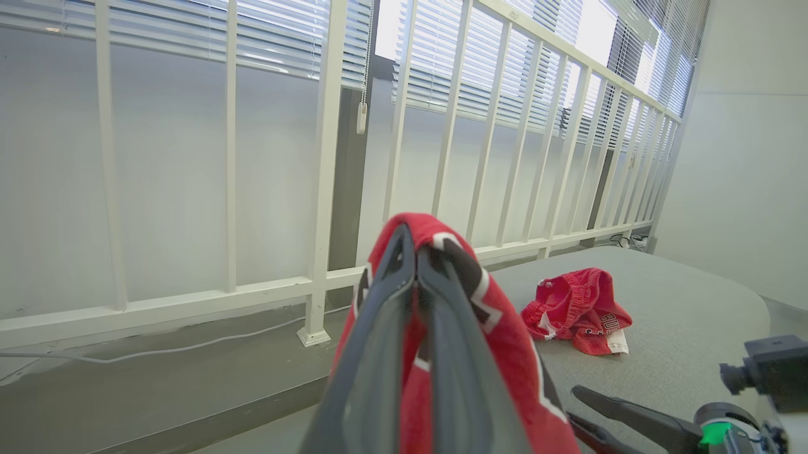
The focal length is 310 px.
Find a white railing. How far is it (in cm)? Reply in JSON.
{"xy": [74, 325], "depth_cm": 51.7}
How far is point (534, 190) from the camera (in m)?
1.362
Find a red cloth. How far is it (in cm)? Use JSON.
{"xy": [573, 313], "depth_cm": 45.9}
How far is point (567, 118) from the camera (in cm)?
145.2
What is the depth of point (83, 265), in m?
0.693
